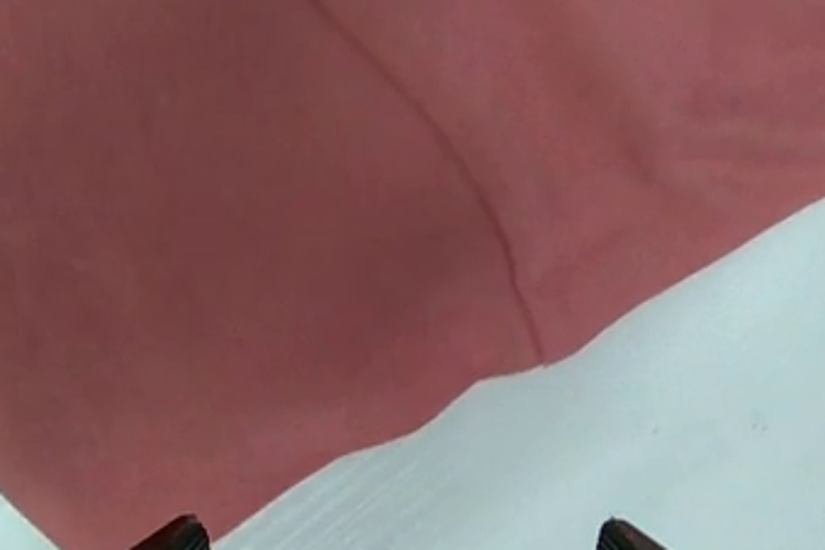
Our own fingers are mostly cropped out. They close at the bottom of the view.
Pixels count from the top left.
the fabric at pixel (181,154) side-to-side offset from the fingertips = 4.1cm to the left
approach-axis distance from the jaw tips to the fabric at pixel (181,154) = 6.9cm
